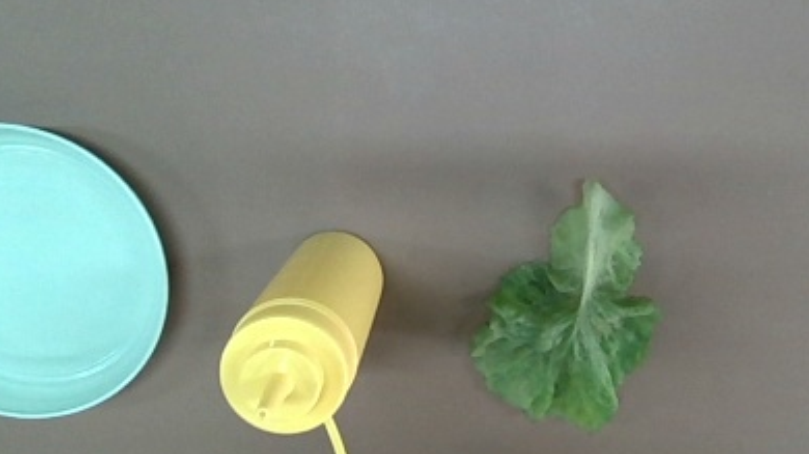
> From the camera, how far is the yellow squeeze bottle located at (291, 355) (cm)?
37.7 centimetres, roughly.
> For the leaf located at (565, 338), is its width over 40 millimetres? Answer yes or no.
yes
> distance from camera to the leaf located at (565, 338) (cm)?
It's 53.9 centimetres away.
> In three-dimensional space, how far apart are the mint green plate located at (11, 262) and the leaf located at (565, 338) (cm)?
About 37.5 centimetres apart.
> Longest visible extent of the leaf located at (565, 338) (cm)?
Around 15.5 centimetres long.
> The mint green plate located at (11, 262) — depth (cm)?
Roughly 53.4 centimetres.
